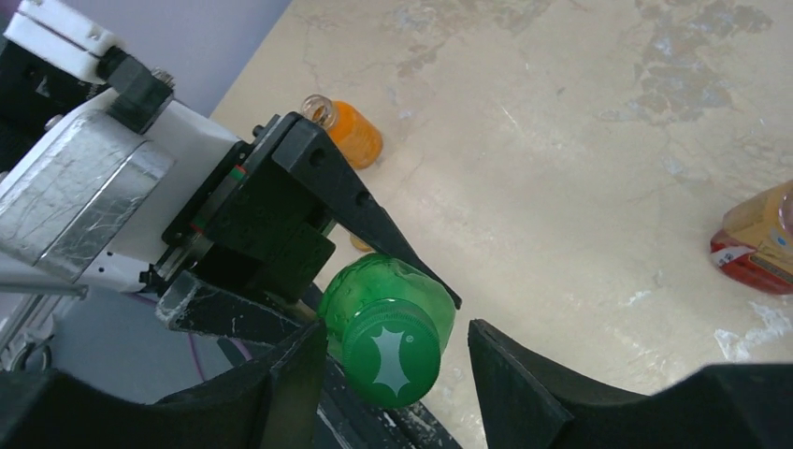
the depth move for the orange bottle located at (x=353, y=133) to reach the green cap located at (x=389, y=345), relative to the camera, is closer
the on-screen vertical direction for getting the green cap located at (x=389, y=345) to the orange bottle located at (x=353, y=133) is up
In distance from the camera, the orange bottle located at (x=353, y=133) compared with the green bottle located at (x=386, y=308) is farther.
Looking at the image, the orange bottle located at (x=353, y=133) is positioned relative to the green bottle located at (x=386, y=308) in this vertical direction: up.
